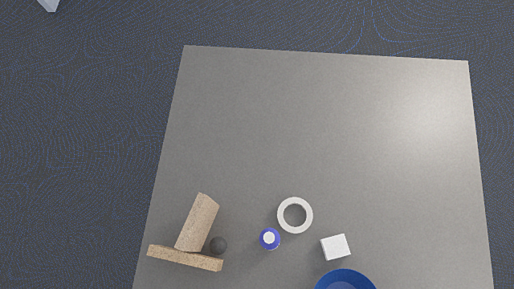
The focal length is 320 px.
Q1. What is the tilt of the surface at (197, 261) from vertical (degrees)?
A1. 89

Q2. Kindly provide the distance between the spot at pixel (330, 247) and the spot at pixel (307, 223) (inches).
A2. 3.8

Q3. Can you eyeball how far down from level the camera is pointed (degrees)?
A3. 71

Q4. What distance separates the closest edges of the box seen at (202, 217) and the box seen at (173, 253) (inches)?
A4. 0.3

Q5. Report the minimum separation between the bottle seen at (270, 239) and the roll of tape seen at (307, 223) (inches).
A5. 1.0

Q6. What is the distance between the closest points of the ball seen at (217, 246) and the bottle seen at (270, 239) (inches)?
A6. 4.1

